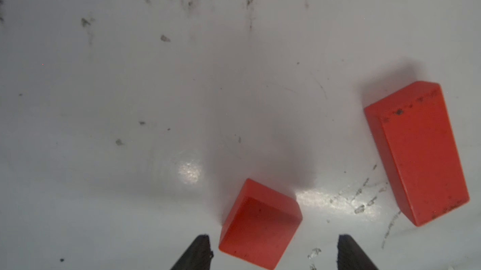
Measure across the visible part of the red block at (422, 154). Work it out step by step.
Physical size ≈ 6.1 cm
Edge pixels: (399, 90), (443, 213)
Size in pixels = √((443 − 399)² + (213 − 90)²) = 131 px
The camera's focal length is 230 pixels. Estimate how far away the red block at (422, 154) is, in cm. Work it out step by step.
Distance from the camera = focal length × physical size ÷ size in pixels = 230 × 6.1 ÷ 131 = 10.7 cm
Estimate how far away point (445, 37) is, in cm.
10.5
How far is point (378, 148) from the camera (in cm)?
11.3
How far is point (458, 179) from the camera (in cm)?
10.8
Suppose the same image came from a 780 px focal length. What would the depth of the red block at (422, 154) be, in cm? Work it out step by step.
Distance from the camera = focal length × physical size ÷ size in pixels = 780 × 6.1 ÷ 131 = 36.3 cm
